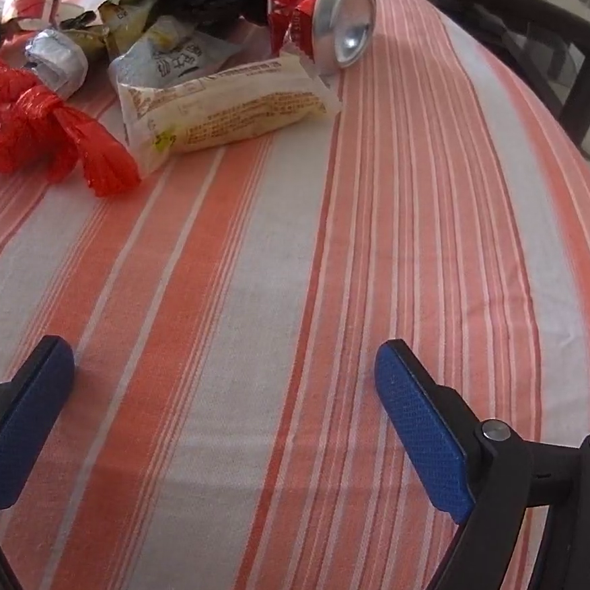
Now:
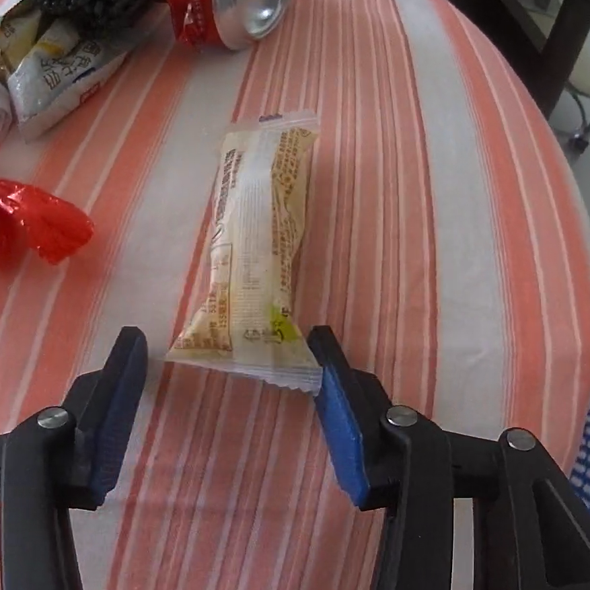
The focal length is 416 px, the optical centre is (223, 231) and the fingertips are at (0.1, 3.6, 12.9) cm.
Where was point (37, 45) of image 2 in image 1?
[148, 33]
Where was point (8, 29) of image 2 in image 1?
[121, 11]
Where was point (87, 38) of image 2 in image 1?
[191, 37]
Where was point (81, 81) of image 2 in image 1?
[187, 75]
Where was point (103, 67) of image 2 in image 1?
[206, 68]
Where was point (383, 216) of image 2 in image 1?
[478, 222]
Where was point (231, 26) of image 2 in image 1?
[325, 51]
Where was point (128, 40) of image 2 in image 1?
[223, 50]
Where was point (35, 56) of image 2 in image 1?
[148, 42]
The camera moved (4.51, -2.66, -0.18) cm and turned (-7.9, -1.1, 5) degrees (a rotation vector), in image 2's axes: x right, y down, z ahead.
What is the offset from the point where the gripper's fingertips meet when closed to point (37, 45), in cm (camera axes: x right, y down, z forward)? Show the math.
In image 1: (148, 33)
Lens distortion: too large to triangulate
Depth by eye ≈ 16.3 cm
Right of the camera ≈ -8.5 cm
Down from the camera ≈ -8.5 cm
Offset = (right, down, depth) - fingertips = (-8.5, -8.5, 16.3) - (0.1, 3.6, 12.9) = (-8.6, -12.1, 3.4) cm
Between the fingers? no
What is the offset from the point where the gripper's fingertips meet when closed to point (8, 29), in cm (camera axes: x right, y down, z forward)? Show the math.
In image 1: (121, 11)
Lens distortion: too large to triangulate
Depth by eye ≈ 15.6 cm
Right of the camera ≈ -9.9 cm
Down from the camera ≈ -9.3 cm
Offset = (right, down, depth) - fingertips = (-9.9, -9.3, 15.6) - (0.1, 3.6, 12.9) = (-10.0, -12.9, 2.7) cm
Between the fingers? no
